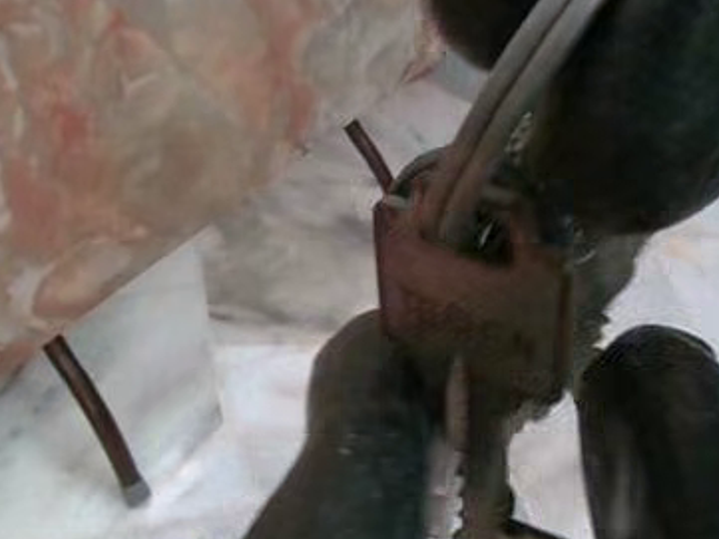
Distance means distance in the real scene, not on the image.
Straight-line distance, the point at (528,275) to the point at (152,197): 26 in.
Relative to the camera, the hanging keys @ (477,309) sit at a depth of 3 in.
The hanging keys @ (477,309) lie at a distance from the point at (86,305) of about 26 in.
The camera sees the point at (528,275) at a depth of 3 in.
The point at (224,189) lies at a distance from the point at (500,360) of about 28 in.
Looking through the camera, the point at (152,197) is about 28 in away.
